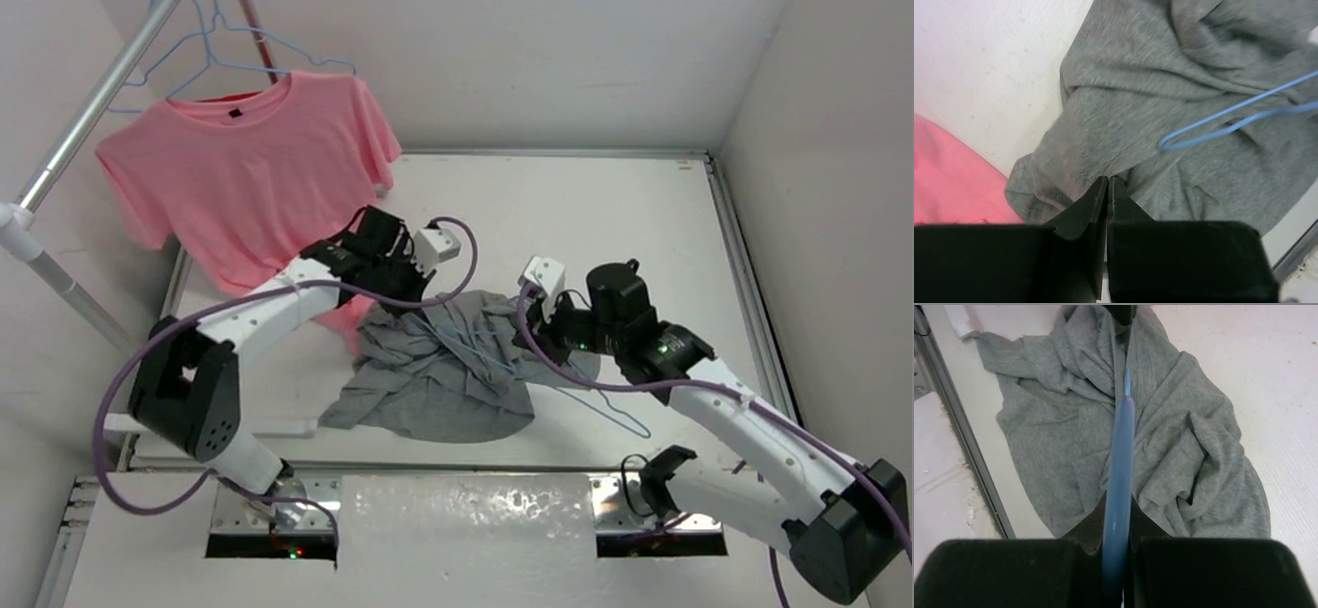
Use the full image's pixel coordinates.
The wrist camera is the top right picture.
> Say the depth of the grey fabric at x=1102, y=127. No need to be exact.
18 cm
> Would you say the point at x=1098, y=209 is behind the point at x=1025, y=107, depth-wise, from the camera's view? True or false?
False
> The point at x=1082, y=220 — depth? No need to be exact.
8 cm
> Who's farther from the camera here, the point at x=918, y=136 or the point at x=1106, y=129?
The point at x=918, y=136
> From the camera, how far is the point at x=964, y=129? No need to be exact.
24 cm
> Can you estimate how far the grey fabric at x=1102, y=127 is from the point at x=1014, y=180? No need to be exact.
9 cm
